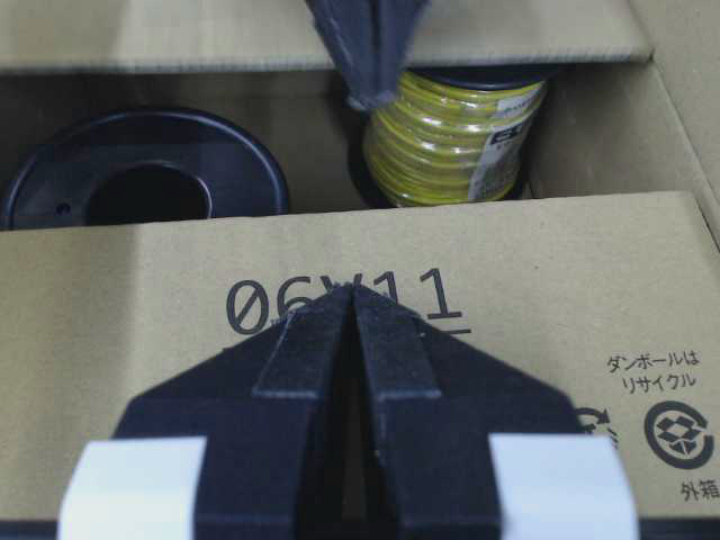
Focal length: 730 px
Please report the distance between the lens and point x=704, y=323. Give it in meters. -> 0.170
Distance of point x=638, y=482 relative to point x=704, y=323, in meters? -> 0.044
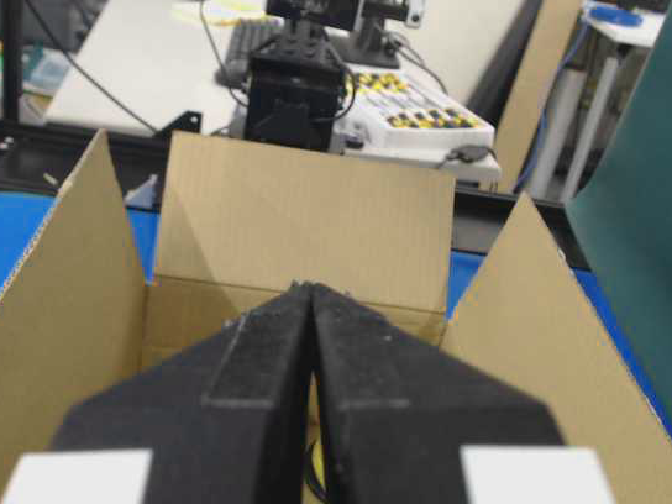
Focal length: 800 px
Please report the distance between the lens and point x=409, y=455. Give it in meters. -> 0.084
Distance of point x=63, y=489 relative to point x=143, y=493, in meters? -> 0.008
